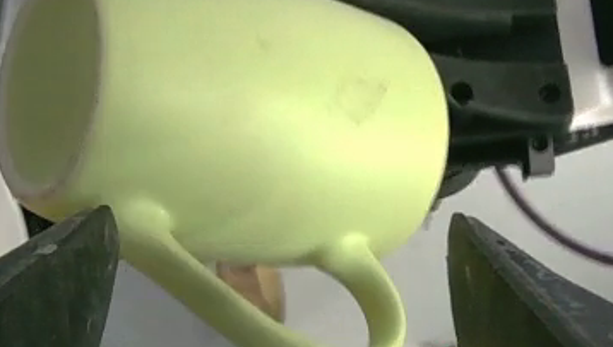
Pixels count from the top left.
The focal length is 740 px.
less depth (the spot at pixel x=321, y=238 vs the spot at pixel x=550, y=88): The spot at pixel x=321, y=238.
less depth (the spot at pixel x=81, y=298 vs the spot at pixel x=101, y=58): The spot at pixel x=81, y=298.
the spot at pixel x=291, y=233 distance from viewpoint: 184 millimetres.
